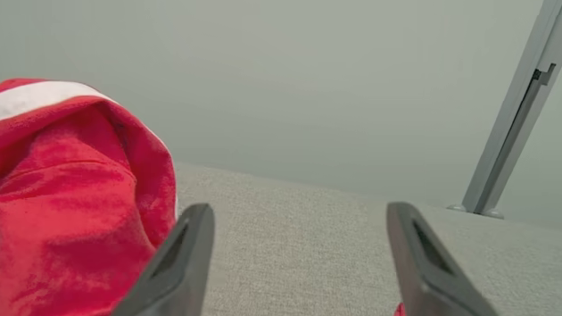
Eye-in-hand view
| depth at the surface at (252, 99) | 70 cm |
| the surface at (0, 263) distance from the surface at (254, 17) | 54 cm |
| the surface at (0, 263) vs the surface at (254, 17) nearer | the surface at (0, 263) |
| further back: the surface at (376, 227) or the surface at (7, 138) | the surface at (376, 227) |
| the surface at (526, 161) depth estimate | 72 cm |
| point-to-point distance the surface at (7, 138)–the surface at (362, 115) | 55 cm |
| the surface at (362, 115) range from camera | 70 cm |
